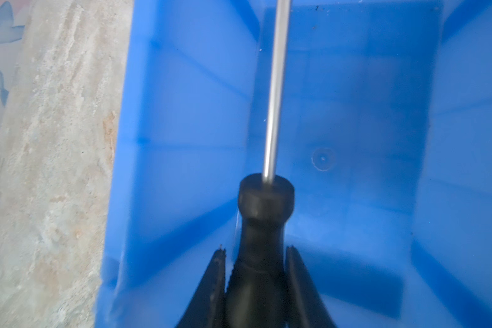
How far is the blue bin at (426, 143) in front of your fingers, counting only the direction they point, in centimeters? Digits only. 6.5
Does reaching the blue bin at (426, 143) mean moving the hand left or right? right
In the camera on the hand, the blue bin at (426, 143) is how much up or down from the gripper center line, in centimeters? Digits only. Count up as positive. 2.2
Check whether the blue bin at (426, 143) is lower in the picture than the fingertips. no
